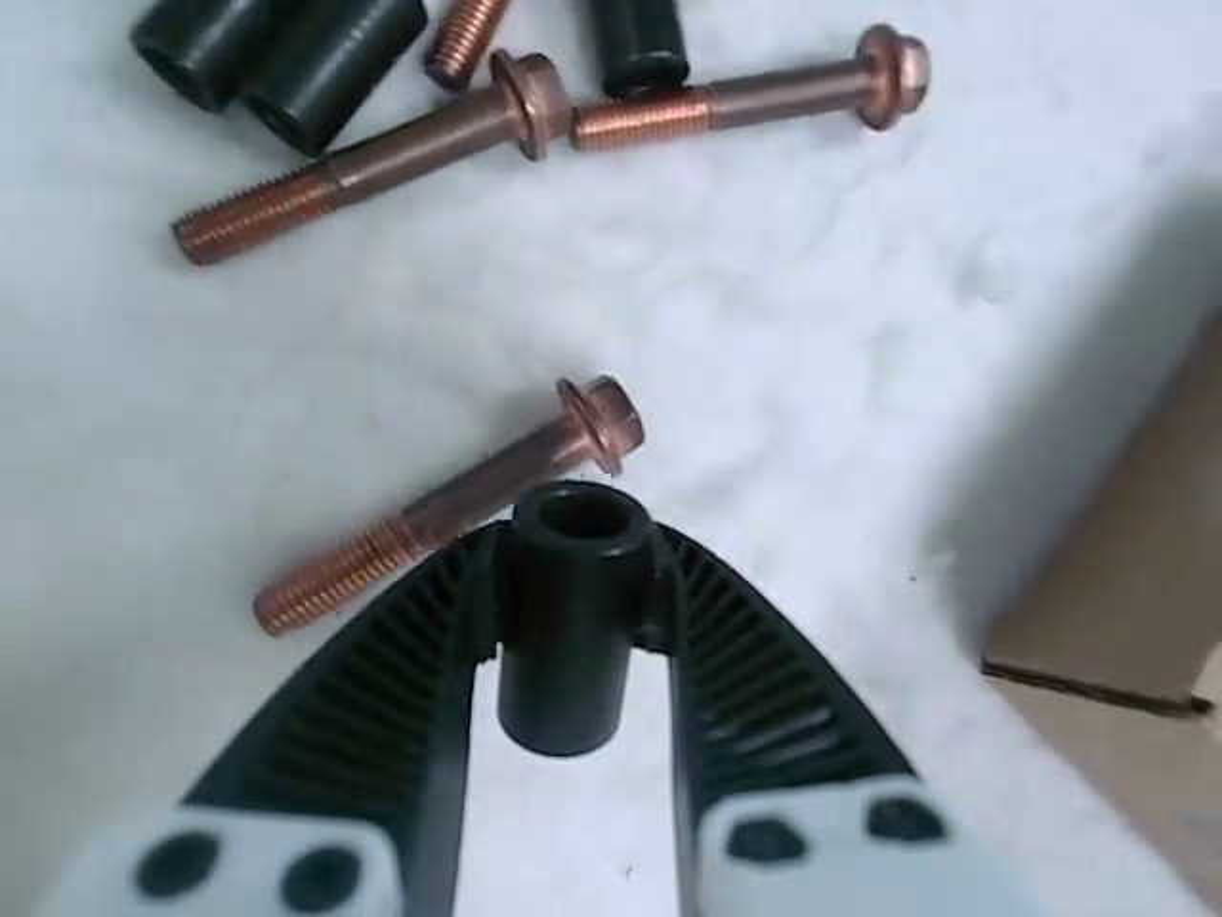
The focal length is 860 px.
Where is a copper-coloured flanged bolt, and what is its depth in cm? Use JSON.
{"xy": [596, 428], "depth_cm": 15.0}
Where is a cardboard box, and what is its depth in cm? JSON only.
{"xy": [1104, 654], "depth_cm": 14.8}
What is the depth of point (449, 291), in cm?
16.5
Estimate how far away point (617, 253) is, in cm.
17.3
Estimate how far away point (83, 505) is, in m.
0.147
